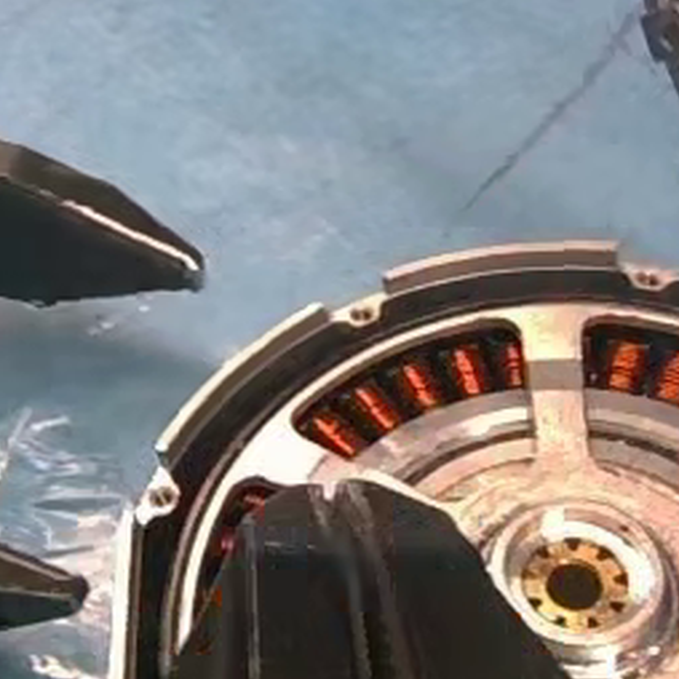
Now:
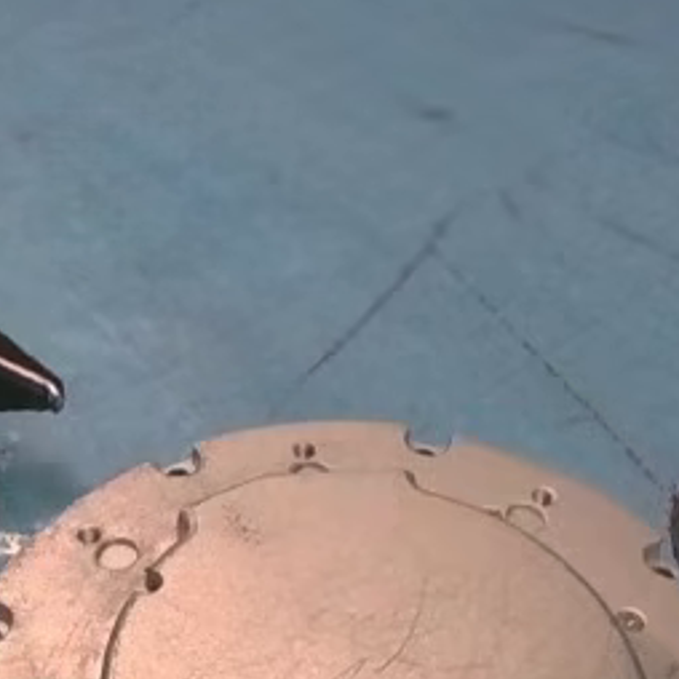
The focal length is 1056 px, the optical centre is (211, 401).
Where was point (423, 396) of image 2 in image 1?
[616, 212]
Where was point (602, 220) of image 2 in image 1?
out of view
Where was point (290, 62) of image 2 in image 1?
out of view
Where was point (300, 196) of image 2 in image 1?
out of view
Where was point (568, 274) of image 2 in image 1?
out of view
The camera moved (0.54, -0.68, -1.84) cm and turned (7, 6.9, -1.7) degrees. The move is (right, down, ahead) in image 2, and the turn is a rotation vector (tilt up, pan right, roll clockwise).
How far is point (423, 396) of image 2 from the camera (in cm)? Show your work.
In image 1: (616, 212)
Lens distortion: small
Without the rotation = (616, 212) rotated by (-7, -6.9, 1.7) degrees = (475, 357)
Parallax in x = 475 - 423 = 52 px
Pixels from centre = 475 - 211 = 264 px
Depth = (focal length * move right - pixels from centre * move ahead) / parallax = (1056 * 0.54 - 264 * (-1.84)) / 52 = (570.24 - (-485.76)) / 52 = 1056 / 52 = 20.3 cm
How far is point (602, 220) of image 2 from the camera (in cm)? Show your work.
In image 1: out of view, so can't triangulate
Depth by eye: about 23.0 cm
